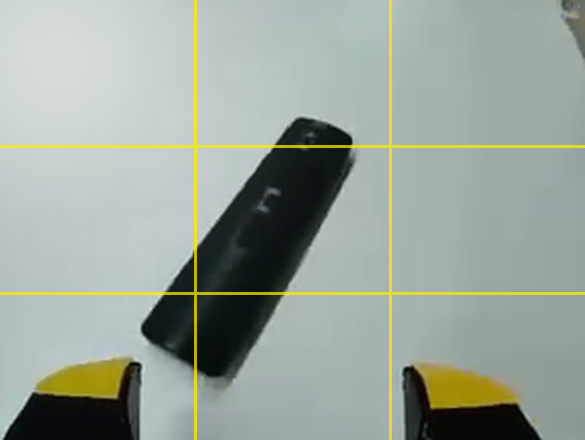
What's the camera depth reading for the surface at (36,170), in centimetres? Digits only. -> 21.6
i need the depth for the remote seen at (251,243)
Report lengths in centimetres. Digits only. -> 19.0
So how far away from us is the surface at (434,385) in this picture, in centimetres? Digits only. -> 9.7
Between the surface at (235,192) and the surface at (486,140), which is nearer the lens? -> surface at (235,192)
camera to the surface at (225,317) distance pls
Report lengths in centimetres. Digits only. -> 16.9
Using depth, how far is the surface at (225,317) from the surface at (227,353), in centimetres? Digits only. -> 1.5
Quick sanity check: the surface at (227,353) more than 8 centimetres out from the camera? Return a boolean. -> True
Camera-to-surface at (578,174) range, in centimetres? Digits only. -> 25.7
